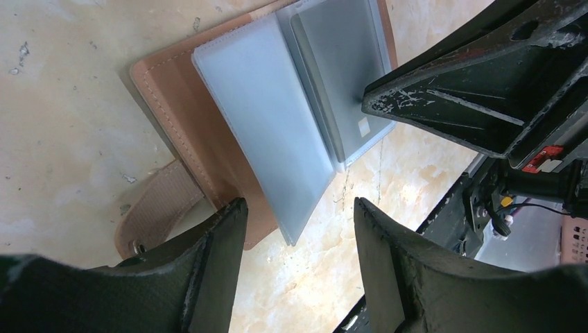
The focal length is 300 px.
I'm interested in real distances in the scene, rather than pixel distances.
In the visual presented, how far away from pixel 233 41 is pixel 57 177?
0.269ft

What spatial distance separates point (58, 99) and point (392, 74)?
149 mm

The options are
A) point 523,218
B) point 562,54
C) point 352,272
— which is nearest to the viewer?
point 562,54

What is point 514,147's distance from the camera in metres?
0.150

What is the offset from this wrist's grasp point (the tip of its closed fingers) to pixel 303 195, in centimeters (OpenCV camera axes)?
(0.2, -0.4, 0.4)

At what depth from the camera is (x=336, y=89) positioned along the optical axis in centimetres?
16.7

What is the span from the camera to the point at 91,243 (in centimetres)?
11.7

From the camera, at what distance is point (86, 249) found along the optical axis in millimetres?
116

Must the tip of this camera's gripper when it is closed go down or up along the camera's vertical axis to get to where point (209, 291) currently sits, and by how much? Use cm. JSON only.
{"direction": "down", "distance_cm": 1.8}

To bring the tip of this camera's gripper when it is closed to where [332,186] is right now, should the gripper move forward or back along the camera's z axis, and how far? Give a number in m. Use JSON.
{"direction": "forward", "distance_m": 0.050}

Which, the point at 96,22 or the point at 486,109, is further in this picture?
the point at 486,109

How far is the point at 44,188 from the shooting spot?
0.106 m

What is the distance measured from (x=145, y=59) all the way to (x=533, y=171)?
0.611ft

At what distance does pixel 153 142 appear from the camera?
0.126 meters

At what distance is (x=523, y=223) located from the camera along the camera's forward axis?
0.484 meters

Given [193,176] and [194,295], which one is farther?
[193,176]

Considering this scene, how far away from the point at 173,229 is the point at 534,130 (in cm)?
17.4

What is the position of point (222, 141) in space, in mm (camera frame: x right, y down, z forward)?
(-35, -11, 138)

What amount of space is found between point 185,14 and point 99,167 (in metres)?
0.072

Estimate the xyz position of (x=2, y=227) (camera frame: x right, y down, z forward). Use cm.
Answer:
(-10.0, 2.1, 10.0)

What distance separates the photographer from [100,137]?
0.372 feet

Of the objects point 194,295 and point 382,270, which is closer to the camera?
point 194,295

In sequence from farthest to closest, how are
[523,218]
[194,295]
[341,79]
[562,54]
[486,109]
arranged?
[523,218] > [341,79] > [486,109] > [562,54] > [194,295]

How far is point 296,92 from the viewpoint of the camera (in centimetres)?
15.1

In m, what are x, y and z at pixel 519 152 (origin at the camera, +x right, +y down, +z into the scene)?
(0.110, -0.007, 0.149)

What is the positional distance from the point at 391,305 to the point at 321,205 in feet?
0.352

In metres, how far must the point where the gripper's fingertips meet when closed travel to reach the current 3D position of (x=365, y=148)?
0.069
